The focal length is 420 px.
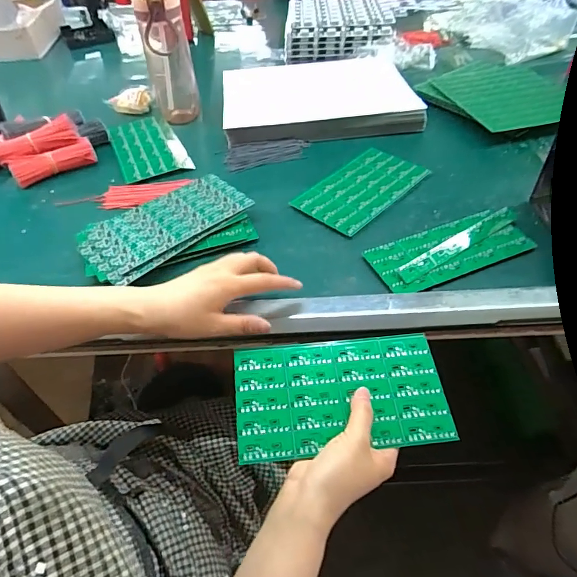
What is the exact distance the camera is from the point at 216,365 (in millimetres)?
1000

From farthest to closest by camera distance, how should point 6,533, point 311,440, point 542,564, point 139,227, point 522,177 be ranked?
point 542,564 > point 522,177 > point 139,227 > point 311,440 > point 6,533

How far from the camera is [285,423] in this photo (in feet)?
1.23

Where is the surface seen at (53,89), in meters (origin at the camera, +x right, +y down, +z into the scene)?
(-0.596, -0.505, 1.074)

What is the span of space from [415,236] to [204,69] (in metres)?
0.84

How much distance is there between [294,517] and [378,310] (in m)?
0.21

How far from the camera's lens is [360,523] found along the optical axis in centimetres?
96.7

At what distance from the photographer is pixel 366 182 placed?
602mm

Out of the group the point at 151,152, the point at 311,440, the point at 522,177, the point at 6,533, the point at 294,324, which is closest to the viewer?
the point at 6,533

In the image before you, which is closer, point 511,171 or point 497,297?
point 497,297

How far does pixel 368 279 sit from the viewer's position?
480 millimetres

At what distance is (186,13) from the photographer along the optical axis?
1.02 metres

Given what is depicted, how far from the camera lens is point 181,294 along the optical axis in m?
0.39

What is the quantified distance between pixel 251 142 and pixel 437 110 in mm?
327

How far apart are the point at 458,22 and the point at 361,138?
1.653ft

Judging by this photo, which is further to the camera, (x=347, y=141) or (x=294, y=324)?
(x=347, y=141)

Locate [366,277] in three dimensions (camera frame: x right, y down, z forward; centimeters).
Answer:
(8.9, -1.3, 48.3)

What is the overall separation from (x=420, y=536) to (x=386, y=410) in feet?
2.37

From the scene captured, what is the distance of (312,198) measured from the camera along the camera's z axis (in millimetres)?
580

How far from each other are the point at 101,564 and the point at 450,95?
2.657ft

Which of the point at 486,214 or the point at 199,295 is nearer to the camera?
the point at 199,295

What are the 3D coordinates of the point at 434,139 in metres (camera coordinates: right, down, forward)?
(0.235, -0.241, 0.683)

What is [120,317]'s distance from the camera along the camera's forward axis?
0.37 meters
